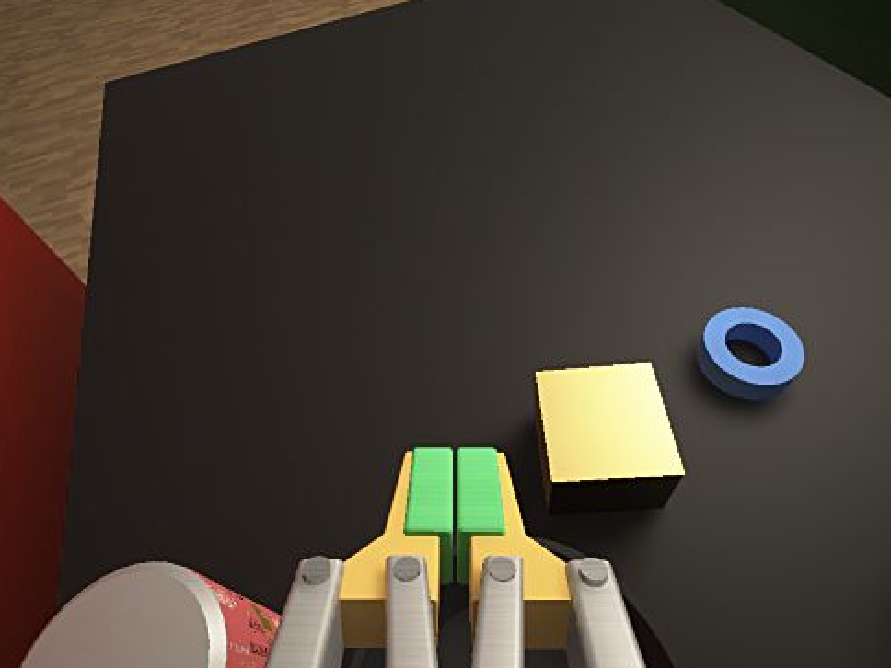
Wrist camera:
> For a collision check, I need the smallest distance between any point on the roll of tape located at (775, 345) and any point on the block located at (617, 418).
50 mm
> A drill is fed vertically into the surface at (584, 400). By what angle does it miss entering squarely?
0°
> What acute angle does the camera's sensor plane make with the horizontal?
35°
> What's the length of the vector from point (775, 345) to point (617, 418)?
134 mm
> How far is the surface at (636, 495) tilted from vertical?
0°
